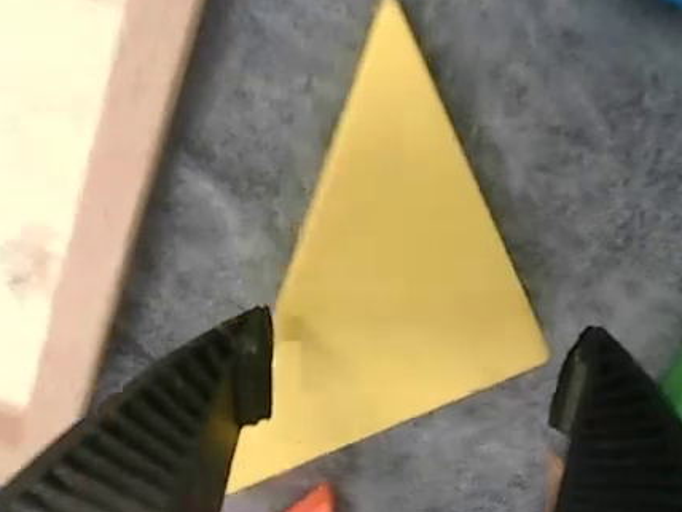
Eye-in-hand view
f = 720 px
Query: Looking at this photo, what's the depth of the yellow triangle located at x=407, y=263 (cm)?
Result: 27.1 centimeters
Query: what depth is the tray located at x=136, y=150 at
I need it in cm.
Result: 23.5 centimeters
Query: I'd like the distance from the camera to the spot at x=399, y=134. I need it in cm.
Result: 24.9 centimeters
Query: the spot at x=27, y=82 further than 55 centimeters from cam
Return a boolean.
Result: False
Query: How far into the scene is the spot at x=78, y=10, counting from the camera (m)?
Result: 0.228 meters
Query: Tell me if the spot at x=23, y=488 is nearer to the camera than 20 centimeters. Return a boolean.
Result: True
